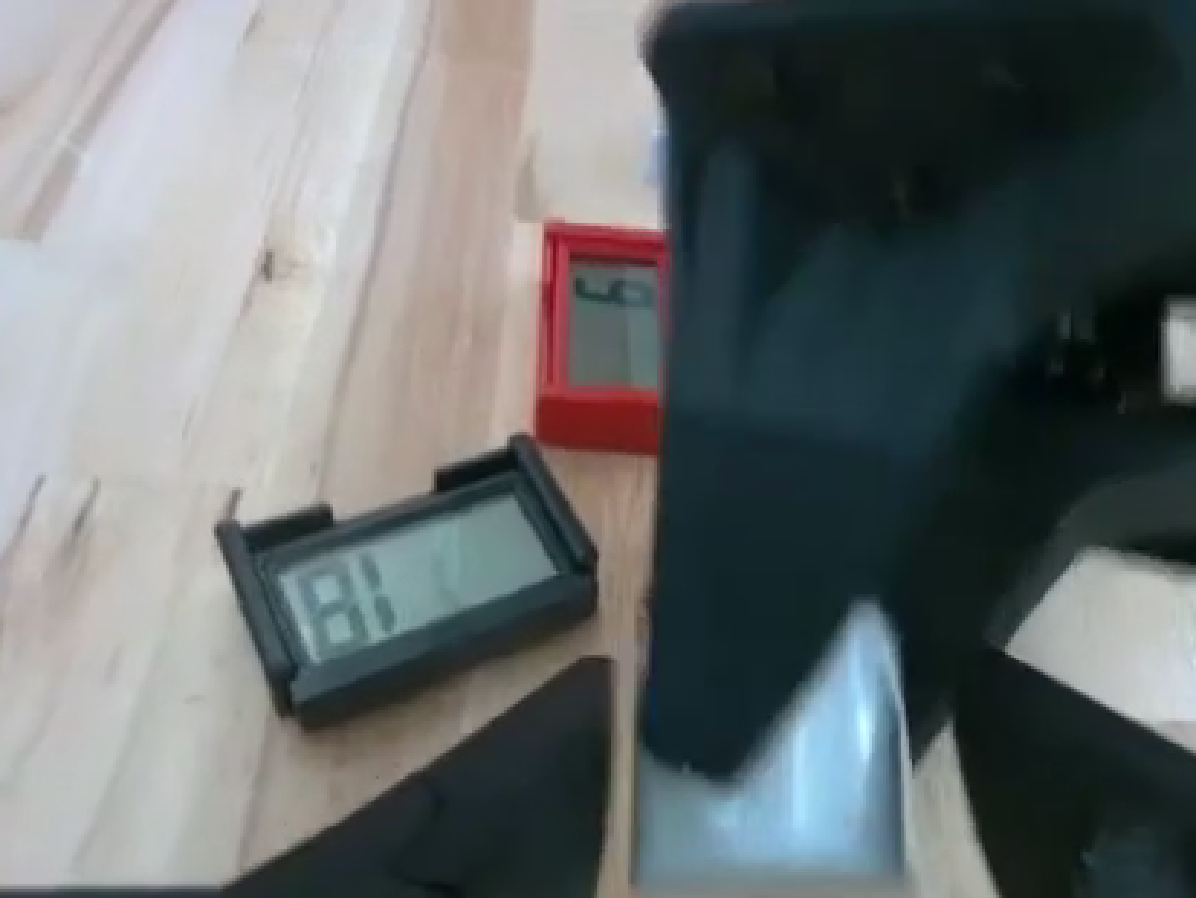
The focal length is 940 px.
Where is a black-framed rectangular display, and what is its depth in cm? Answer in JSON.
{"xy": [392, 595], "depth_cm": 17.1}
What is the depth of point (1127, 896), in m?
0.071
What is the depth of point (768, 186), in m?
0.098
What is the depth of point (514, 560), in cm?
18.0
